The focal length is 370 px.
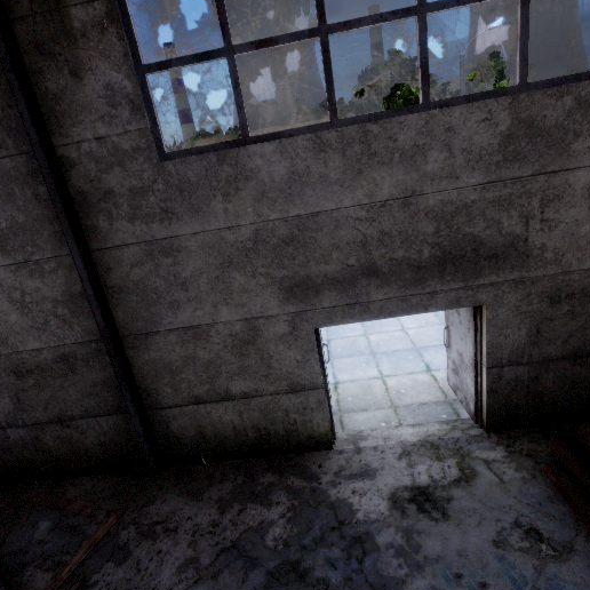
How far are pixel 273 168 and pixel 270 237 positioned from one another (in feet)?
2.88

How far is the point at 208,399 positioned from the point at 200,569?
6.98 ft

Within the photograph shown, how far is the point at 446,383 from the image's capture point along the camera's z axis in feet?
24.2

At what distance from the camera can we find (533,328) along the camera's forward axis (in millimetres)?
5288

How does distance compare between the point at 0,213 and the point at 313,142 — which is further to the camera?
the point at 0,213

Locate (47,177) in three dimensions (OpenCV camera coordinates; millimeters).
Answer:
(-3059, -1451, 4377)

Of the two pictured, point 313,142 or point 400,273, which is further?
point 400,273

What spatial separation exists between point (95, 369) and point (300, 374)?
3.17 m

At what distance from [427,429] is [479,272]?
111 inches

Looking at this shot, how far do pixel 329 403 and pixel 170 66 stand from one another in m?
5.22

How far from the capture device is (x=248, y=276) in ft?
16.6

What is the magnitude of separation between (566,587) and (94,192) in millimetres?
6946

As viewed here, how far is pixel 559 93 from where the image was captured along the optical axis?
4249 millimetres

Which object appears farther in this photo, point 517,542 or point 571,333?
point 571,333

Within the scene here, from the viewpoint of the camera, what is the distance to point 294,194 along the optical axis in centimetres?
467

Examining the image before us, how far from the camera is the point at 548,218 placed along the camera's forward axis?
475 cm

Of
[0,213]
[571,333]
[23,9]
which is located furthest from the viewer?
[571,333]

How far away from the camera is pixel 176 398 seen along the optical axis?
5.78 meters

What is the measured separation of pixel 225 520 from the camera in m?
5.17

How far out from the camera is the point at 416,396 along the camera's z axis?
7.16m

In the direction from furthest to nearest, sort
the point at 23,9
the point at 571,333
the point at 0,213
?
the point at 571,333 > the point at 0,213 > the point at 23,9

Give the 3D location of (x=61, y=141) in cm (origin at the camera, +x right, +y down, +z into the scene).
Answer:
(-295, -194, 446)

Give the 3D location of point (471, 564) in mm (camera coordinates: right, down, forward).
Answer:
(1953, 2982, 4218)
